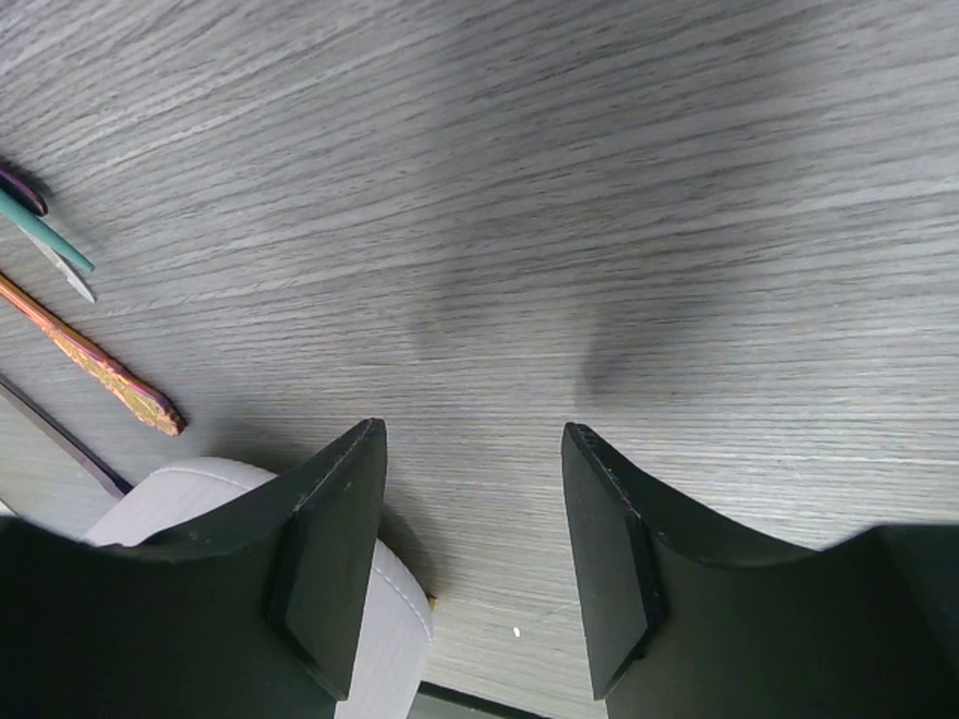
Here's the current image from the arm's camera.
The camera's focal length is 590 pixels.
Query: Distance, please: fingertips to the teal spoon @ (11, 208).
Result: 160 mm
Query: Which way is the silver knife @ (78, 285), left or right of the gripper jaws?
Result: left
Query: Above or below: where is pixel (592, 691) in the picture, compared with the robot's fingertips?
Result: below
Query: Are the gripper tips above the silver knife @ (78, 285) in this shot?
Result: no
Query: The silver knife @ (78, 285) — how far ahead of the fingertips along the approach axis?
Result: 74 mm
